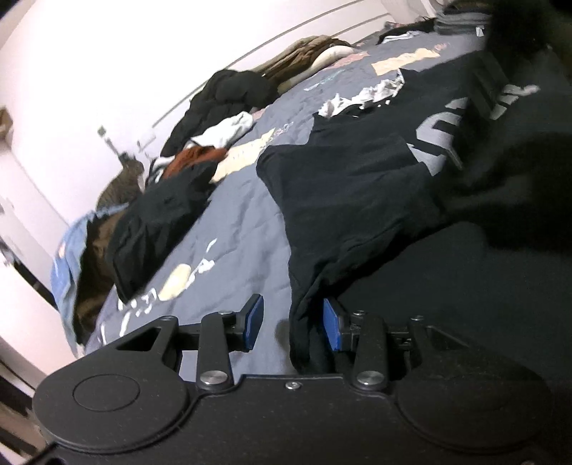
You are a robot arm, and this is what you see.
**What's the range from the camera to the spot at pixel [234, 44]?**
Somewhere near 125.0 cm.

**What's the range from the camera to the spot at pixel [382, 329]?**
Somewhere near 8.5 cm.

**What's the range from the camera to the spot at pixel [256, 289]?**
Somewhere near 21.8 cm.

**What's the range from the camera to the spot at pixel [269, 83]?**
Somewhere near 107.0 cm.

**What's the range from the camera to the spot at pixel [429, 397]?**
Somewhere near 4.9 cm.

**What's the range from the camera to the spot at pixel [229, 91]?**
Somewhere near 108.5 cm.

